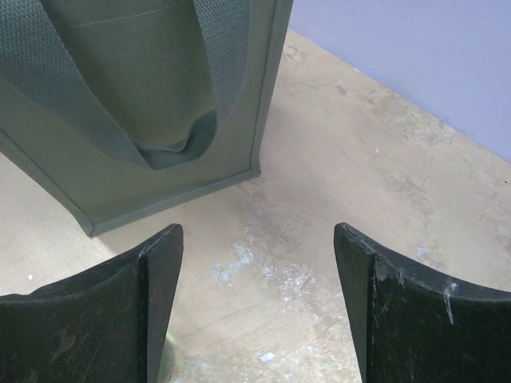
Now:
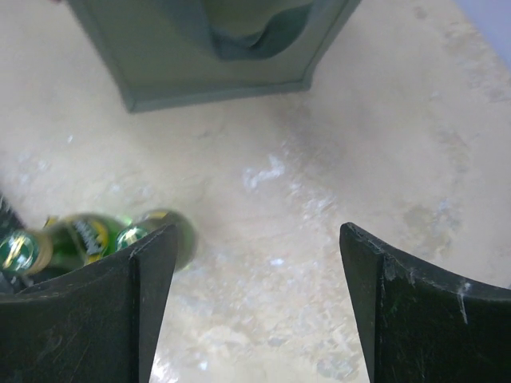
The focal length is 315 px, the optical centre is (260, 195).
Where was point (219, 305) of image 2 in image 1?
out of view
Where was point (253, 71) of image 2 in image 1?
[200, 171]
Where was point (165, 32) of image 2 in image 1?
[104, 157]
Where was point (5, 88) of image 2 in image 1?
out of view
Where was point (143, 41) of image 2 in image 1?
[85, 169]
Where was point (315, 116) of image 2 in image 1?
[272, 198]
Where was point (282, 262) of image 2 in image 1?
[273, 355]
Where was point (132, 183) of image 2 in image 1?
hidden
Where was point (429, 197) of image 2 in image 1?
[404, 246]
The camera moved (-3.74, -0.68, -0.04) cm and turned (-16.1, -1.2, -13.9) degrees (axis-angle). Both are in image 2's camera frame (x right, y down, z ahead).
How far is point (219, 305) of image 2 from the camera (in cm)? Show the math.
Same point in image 1: out of view, so can't triangulate
Depth ≈ 38.4 cm
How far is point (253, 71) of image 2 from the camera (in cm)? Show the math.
Same point in image 1: (200, 171)
Lens distortion: small
Corrected for the turn = (200, 171) rotated by (16.1, 1.2, 13.9) degrees = (222, 64)
Parallax in x = 222 - 253 = -31 px
Pixels from centre = 222 - 260 = -38 px
Depth = (focal length · move right - pixels from centre · move ahead) / parallax = (315 · (-3.74) - (-38) · (-0.04)) / (-31) = (-1178.1 - 1.52) / (-31) = -1179.62 / (-31) = 38.1 cm
